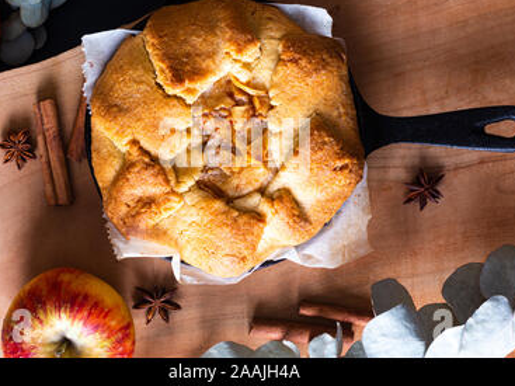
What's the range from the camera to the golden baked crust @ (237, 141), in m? 0.434 meters.
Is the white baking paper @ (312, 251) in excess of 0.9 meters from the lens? No.
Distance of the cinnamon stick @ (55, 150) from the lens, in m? 0.495 meters.
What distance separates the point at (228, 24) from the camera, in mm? 434 millimeters.
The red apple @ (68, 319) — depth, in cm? 46.1 centimeters.
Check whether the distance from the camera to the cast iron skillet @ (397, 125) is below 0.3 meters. No.
